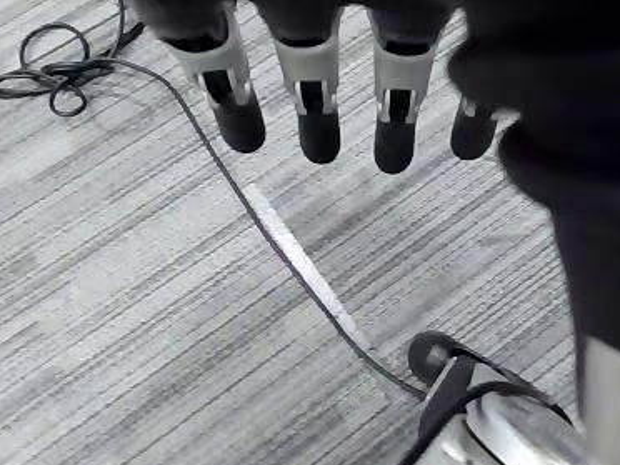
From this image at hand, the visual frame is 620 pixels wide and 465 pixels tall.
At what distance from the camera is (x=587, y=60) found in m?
0.06

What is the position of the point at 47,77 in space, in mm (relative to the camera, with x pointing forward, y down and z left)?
(714, -199, 332)

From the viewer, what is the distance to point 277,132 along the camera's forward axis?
0.64m

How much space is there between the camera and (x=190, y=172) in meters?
0.65

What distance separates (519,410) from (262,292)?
409 mm

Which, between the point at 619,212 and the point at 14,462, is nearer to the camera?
the point at 619,212

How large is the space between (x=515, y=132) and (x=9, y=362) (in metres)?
0.69

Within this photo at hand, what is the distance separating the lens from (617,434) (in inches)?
2.71

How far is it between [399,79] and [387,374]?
1.431 ft

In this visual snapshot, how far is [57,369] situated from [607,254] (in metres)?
0.65

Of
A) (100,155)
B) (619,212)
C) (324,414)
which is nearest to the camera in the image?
(619,212)

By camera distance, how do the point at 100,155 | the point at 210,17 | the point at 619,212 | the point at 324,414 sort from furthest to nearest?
the point at 100,155 > the point at 324,414 > the point at 210,17 > the point at 619,212

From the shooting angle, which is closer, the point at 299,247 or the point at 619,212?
the point at 619,212

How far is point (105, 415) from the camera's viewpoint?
58.4 centimetres

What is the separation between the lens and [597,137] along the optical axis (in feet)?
0.20

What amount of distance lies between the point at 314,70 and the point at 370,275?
405mm

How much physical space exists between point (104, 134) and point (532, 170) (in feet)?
2.29

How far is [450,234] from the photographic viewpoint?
567mm

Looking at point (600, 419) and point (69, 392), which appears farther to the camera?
point (69, 392)

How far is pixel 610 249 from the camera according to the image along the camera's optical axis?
0.197ft

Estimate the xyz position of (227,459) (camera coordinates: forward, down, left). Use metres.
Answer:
(0.548, 0.239, 0.084)

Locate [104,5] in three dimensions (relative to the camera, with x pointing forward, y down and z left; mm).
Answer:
(733, -304, 271)

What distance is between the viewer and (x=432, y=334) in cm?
53.0
